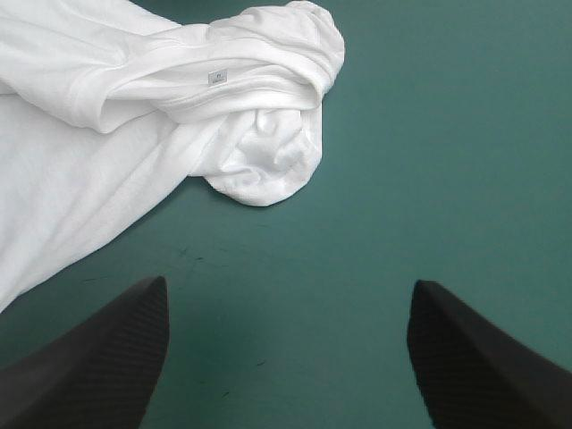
**Question:** Still short of the collar located at 218,76 after the jaws advance 39 centimetres straight ahead?
**Answer:** Nope.

**Question:** How should I move — left/right, up/down — so the gripper aims at the collar located at 218,76? Answer in centimetres. No need to be exact.
**Answer:** left: 6, then up: 4

